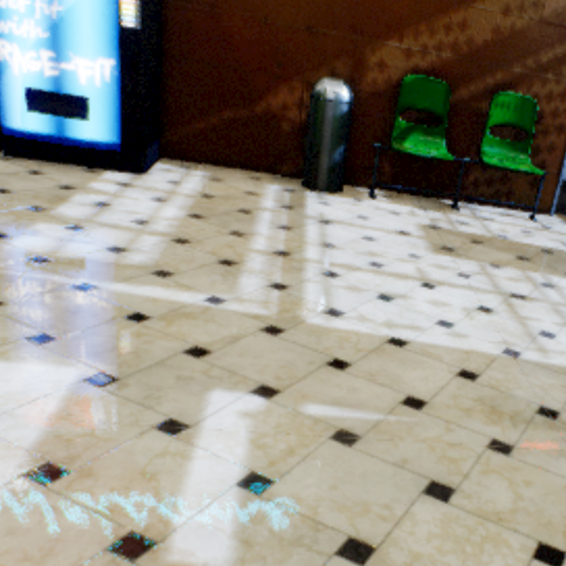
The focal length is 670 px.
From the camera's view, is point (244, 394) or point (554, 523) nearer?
point (554, 523)

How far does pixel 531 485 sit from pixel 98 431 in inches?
61.0

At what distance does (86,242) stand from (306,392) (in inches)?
81.3

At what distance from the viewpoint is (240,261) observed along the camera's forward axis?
4.33 metres

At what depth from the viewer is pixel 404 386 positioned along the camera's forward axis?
294 cm

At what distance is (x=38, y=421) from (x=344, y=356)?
1306 mm

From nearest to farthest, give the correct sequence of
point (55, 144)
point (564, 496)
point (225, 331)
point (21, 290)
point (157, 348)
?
point (564, 496)
point (157, 348)
point (225, 331)
point (21, 290)
point (55, 144)

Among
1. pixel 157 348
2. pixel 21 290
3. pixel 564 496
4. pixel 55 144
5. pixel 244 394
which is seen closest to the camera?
pixel 564 496

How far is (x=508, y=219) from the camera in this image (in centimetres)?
640

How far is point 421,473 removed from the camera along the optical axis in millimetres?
2307

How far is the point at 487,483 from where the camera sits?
226 centimetres

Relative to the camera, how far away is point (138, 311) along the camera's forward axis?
3.47 meters

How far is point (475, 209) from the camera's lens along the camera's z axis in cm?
665

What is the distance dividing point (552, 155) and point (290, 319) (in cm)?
440

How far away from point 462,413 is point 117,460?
1365 mm

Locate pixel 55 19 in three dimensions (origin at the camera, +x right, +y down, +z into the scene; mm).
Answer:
(-1575, -1880, 5703)

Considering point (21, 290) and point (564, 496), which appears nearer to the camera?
point (564, 496)

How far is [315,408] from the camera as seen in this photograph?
106 inches

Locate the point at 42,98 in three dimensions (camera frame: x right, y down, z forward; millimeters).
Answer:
(-1770, -1376, 5979)

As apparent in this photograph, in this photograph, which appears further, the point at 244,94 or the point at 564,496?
the point at 244,94

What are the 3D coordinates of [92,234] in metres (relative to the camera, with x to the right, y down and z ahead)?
(-1.10, -0.26, 4.52)

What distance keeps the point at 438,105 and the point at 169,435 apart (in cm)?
492

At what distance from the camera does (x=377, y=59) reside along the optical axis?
21.2ft
